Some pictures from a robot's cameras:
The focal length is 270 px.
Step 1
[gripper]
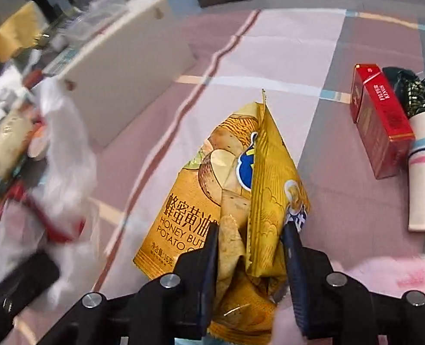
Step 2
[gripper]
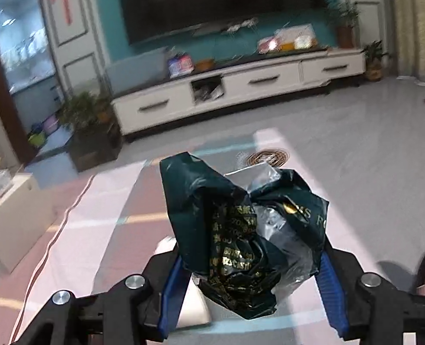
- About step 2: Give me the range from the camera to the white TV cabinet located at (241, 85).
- 1.891 m.
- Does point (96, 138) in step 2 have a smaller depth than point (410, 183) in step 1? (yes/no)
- No.
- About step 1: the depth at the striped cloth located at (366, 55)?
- 0.275 m.
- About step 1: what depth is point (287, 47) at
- 0.328 m.
